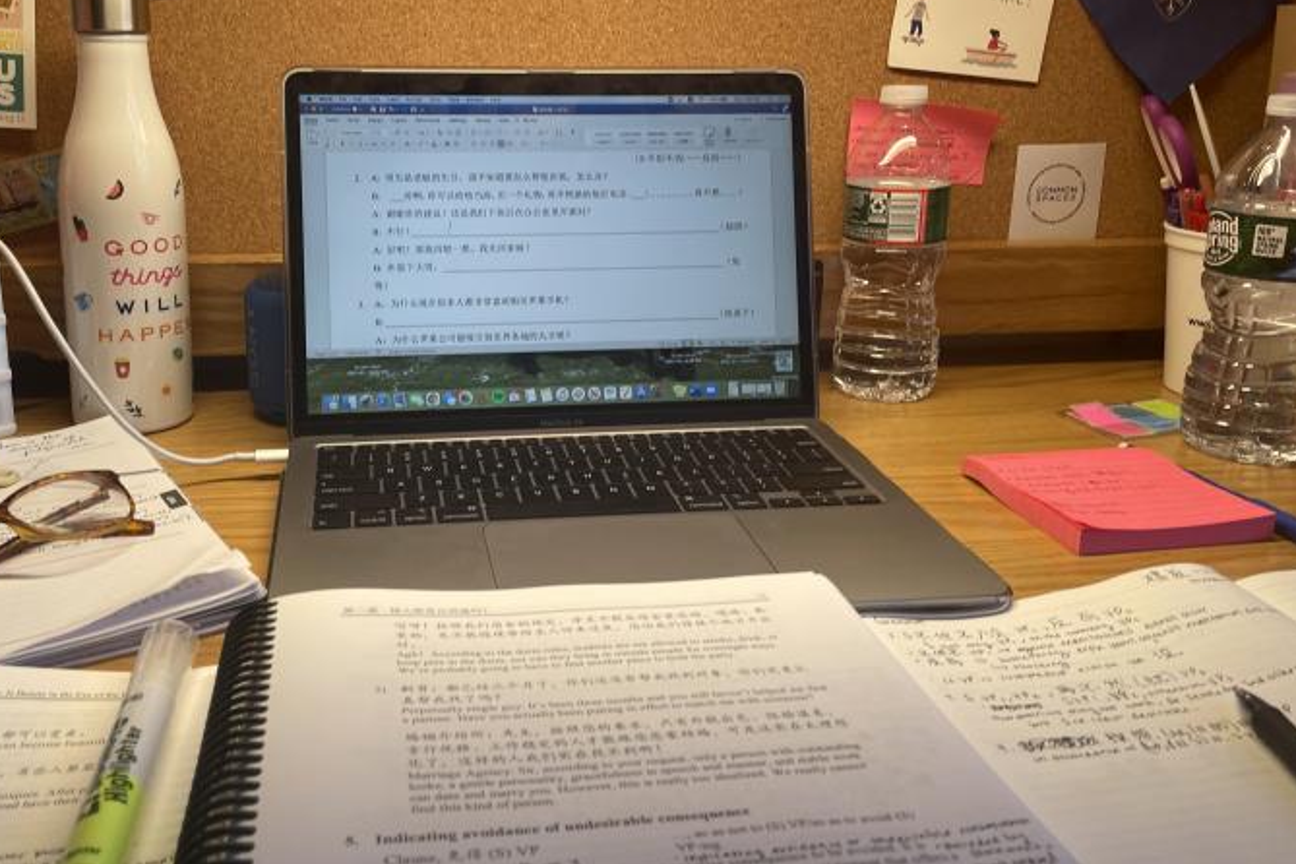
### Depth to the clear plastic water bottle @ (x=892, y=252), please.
about 39.1 inches

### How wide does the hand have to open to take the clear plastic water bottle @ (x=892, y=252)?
about 2.3 inches

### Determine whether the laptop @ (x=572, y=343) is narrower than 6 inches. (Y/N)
N

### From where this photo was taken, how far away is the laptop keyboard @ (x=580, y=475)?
about 31.1 inches

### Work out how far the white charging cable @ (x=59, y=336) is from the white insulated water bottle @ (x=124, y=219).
about 2.7 inches

